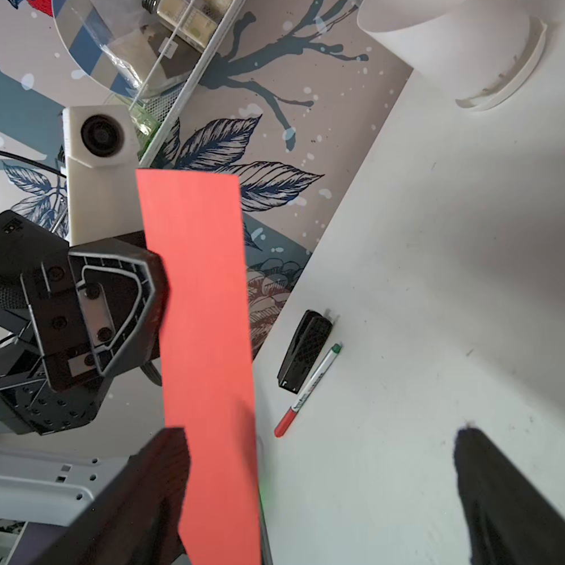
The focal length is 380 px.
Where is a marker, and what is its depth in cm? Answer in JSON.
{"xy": [331, 356], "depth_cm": 48.5}
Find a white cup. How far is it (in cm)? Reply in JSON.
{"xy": [459, 39], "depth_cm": 39.7}
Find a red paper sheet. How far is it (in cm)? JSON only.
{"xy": [191, 212], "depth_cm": 12.7}
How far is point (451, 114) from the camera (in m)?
0.53
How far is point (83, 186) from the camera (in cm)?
21.8
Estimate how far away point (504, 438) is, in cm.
26.1
